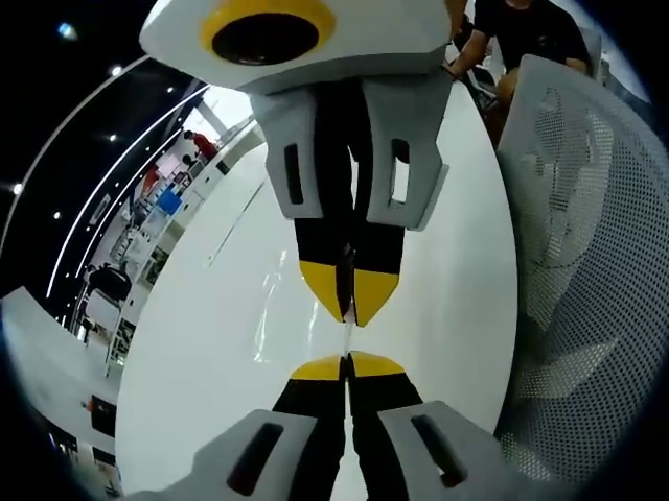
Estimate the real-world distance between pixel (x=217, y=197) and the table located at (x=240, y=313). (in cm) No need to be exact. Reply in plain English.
The vector from pixel (x=217, y=197) to the table located at (x=240, y=313) has a length of 76 centimeters.
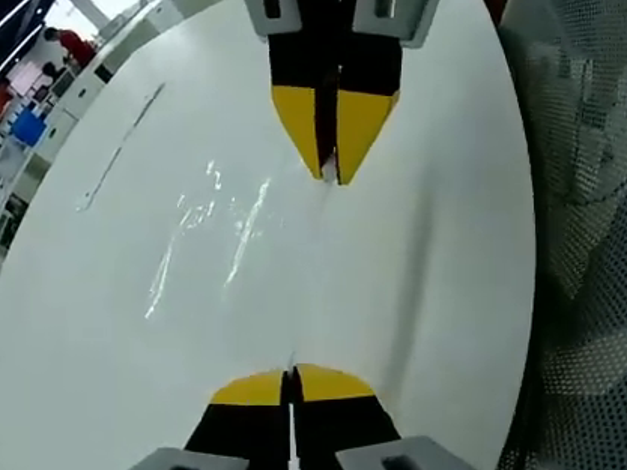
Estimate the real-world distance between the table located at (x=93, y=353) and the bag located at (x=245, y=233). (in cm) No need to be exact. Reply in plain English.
The vector from the table located at (x=93, y=353) to the bag located at (x=245, y=233) has a length of 23 centimeters.
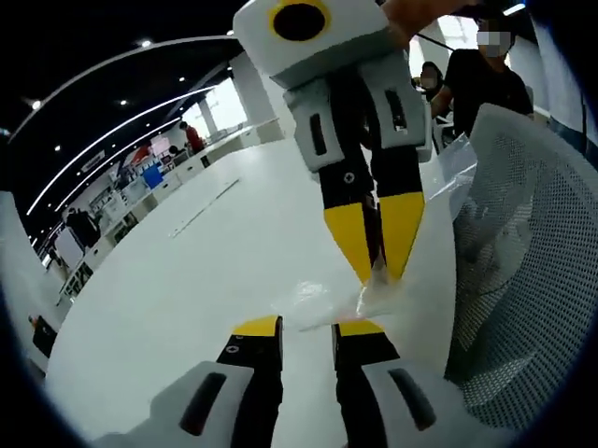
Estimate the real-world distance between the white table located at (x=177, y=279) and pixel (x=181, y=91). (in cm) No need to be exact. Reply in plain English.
The vector from the white table located at (x=177, y=279) to pixel (x=181, y=91) has a length of 629 centimeters.
